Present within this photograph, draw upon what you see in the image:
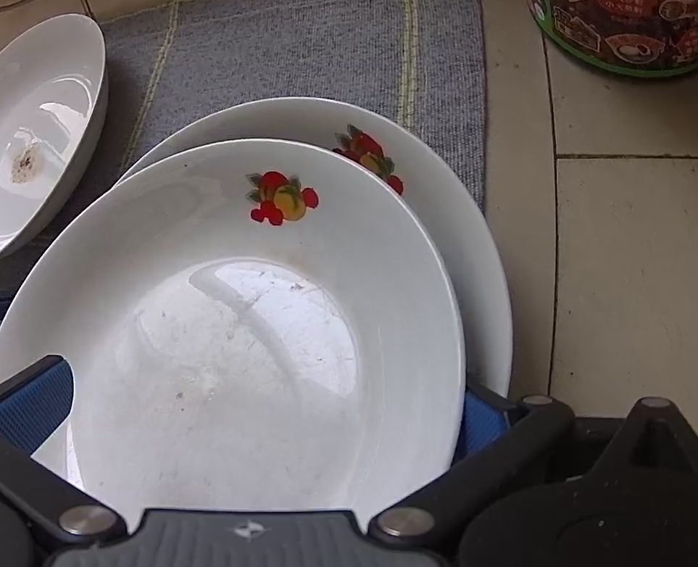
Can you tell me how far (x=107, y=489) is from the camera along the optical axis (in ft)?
0.506

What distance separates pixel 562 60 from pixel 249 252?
0.143 metres

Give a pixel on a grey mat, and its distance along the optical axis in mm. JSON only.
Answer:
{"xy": [304, 32], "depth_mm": 239}

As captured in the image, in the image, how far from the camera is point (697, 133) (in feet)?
0.541

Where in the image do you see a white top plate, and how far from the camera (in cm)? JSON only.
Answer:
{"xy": [238, 359], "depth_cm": 15.8}

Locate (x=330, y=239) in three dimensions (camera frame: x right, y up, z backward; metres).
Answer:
(-0.005, 0.012, -0.151)

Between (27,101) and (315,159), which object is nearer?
(315,159)

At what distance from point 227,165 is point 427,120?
0.082m

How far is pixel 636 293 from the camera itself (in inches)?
6.25

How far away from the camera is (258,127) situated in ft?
0.578

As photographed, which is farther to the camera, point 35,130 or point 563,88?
point 35,130

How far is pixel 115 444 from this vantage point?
0.158 meters

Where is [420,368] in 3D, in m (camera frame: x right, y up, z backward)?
(0.017, -0.020, -0.126)

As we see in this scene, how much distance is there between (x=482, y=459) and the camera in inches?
3.03

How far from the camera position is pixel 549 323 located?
166mm

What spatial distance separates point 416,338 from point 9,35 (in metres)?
0.447

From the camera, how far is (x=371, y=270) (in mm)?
141

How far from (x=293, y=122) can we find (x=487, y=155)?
0.236 ft

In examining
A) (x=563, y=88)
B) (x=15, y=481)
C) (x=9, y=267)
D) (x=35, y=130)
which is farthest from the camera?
(x=35, y=130)
